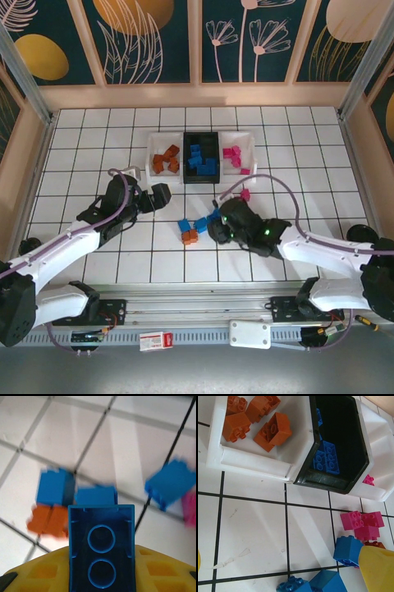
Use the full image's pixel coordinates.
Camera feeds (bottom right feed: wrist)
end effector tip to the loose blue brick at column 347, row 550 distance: 20.6 cm.
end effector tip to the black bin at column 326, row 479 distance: 19.3 cm.
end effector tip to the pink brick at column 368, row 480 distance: 32.9 cm.
